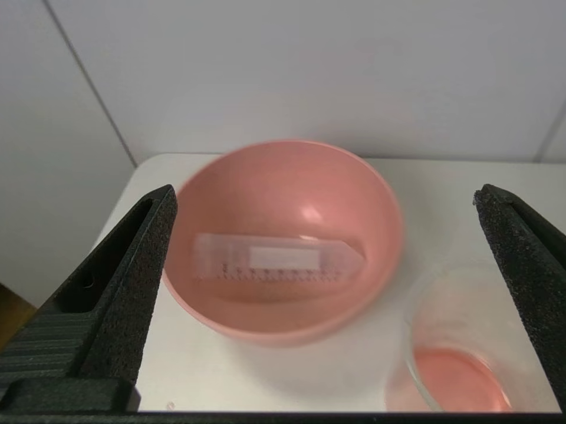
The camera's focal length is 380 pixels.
Does the point at (91, 165) appear closer to the camera than the point at (313, 163) in this picture? Return JSON.
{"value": false}
distance from the point at (91, 165) to the pink bowl seen at (276, 339)? (in cm) Return JSON.
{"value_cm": 34.4}
The pink bowl seen at (276, 339): less than 40 centimetres from camera? Return JSON.
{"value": true}
